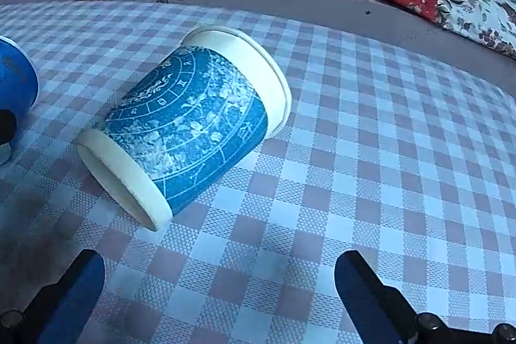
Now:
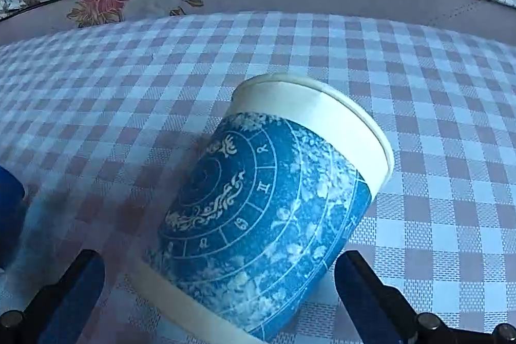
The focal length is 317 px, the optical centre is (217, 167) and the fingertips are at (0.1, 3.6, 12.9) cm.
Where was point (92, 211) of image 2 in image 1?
[56, 130]
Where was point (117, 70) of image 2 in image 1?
[100, 35]
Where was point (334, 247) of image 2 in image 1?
[229, 139]
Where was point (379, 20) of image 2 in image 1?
[333, 29]
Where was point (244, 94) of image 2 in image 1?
[188, 38]
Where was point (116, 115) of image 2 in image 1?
[92, 67]
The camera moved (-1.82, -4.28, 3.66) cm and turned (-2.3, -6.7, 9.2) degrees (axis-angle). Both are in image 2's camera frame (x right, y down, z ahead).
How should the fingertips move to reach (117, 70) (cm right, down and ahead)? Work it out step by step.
Match in image 1: (100, 35)
Lens distortion: too large to triangulate
Estimated depth ≈ 25.9 cm
Right of the camera ≈ -8.8 cm
Down from the camera ≈ -8.5 cm
From the fingertips = (right, down, depth) − fingertips = (-8.8, -8.5, 25.9) − (0.1, 3.6, 12.9) = (-8.9, -12.1, 13.0) cm
If I closed now, would that point be between the fingertips? no
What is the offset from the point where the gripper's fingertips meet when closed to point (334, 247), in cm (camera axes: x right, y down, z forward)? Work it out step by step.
Match in image 1: (229, 139)
Lens distortion: small
Corrected for the turn = (229, 139) rotated by (2.3, 6.7, -9.2) degrees = (261, 121)
Parallax in y = 121 − 247 = -126 px
Pixels from centre = 121 − 167 = -46 px
Depth = (focal length × move down − pixels from centre × move ahead) / parallax = (317 × (-4.28) − (-46) × 3.66) / (-126) = (-1356.76 − (-168.36)) / (-126) = -1188.4 / (-126) = 9.4 cm
Right of the camera ≈ 3.8 cm
Down from the camera ≈ 2.6 cm
From the fingertips = (right, down, depth) − fingertips = (3.8, 2.6, 9.4) − (0.1, 3.6, 12.9) = (3.7, -1.0, -3.5) cm
If I closed now, would that point be between the fingertips? no
